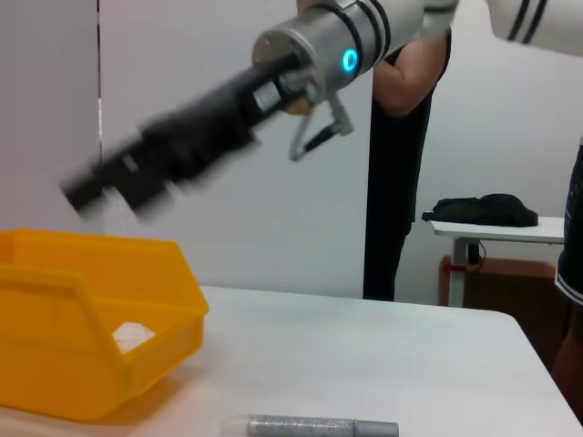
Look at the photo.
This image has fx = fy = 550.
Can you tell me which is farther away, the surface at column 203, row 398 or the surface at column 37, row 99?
the surface at column 37, row 99
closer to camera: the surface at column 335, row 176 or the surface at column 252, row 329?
the surface at column 252, row 329
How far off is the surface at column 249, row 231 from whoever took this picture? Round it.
about 0.82 meters
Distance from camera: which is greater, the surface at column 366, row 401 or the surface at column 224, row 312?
the surface at column 224, row 312
